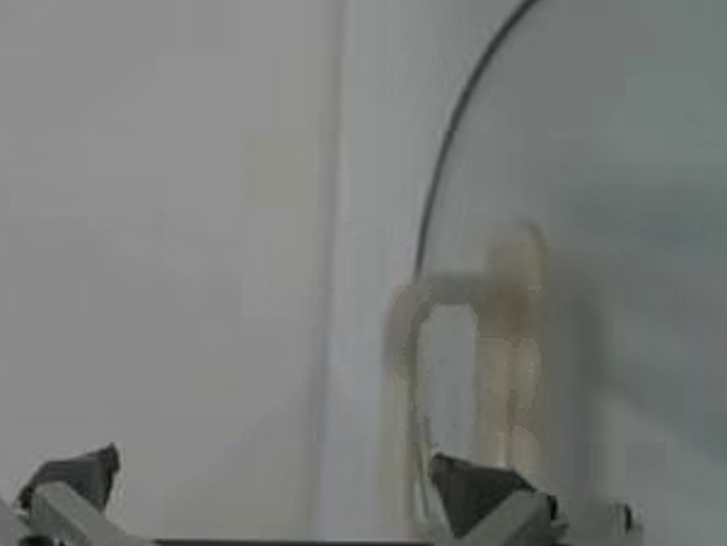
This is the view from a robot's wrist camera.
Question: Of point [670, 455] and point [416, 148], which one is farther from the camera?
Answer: Point [416, 148].

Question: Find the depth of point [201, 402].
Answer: Roughly 54.7 centimeters.

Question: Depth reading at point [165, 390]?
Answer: Roughly 53.6 centimeters.

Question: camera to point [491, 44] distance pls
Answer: Roughly 32.2 centimeters.

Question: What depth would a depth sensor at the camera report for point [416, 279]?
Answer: Roughly 39.5 centimeters.

